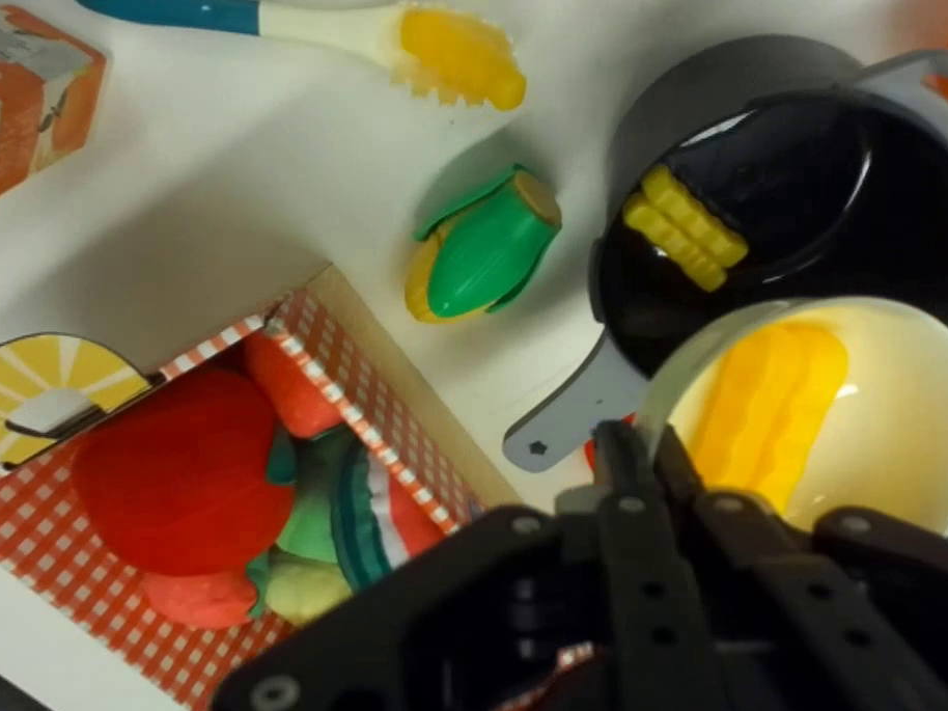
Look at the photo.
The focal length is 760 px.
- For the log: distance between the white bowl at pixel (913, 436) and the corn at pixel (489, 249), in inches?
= 6
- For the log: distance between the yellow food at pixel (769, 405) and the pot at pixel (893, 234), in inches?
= 6
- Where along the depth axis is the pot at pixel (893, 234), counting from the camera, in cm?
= 28
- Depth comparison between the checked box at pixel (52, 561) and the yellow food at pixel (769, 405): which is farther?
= checked box
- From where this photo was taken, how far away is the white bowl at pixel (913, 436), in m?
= 0.18
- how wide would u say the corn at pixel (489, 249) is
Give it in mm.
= 42
